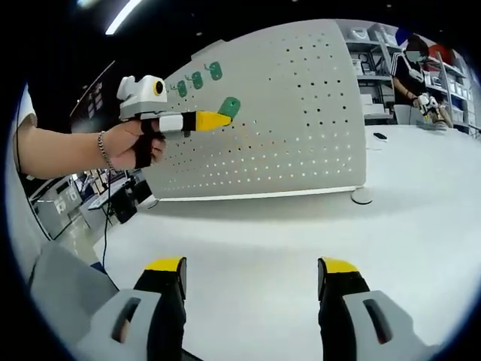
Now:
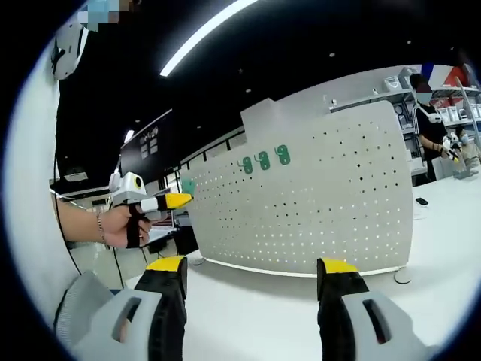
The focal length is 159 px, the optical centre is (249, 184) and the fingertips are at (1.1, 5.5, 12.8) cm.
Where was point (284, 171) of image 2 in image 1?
[219, 88]
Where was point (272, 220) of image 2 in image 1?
[221, 147]
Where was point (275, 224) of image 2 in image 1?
[225, 150]
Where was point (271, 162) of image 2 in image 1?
[204, 80]
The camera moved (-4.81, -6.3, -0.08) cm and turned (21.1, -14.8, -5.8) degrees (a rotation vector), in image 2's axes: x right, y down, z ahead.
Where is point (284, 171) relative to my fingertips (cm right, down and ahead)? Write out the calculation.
Same point in image 1: (219, 88)
Lens distortion: too large to triangulate
Estimated depth: about 35.4 cm
Right of the camera: about 7.9 cm
Down from the camera: about -3.0 cm
Offset = (right, down, depth) - fingertips = (7.9, -3.0, 35.4) - (1.1, 5.5, 12.8) = (6.8, -8.5, 22.6) cm
Would the fingertips close on that exact spot? no
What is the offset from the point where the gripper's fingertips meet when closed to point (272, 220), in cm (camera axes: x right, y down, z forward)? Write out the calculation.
Same point in image 1: (221, 147)
Lens distortion: too large to triangulate
Estimated depth: about 39.0 cm
Right of the camera: about 5.7 cm
Down from the camera: about 9.0 cm
Offset = (right, down, depth) - fingertips = (5.7, 9.0, 39.0) - (1.1, 5.5, 12.8) = (4.6, 3.5, 26.2) cm
Would the fingertips close on that exact spot? no
